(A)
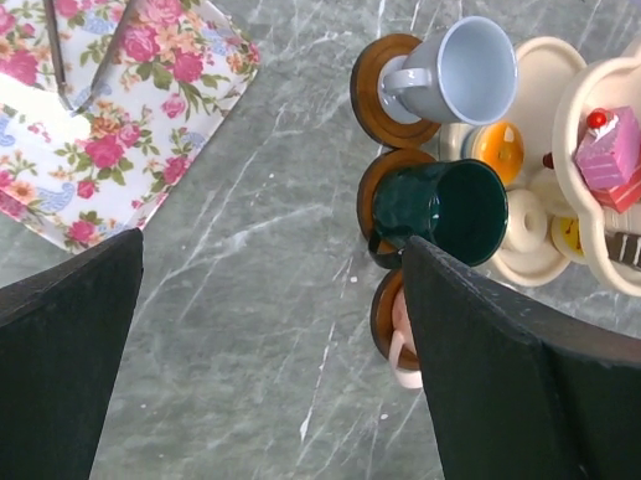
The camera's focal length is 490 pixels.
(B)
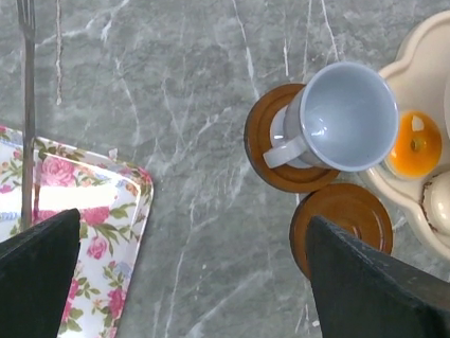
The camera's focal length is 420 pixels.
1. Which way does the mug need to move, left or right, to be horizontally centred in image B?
left
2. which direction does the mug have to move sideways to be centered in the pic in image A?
left
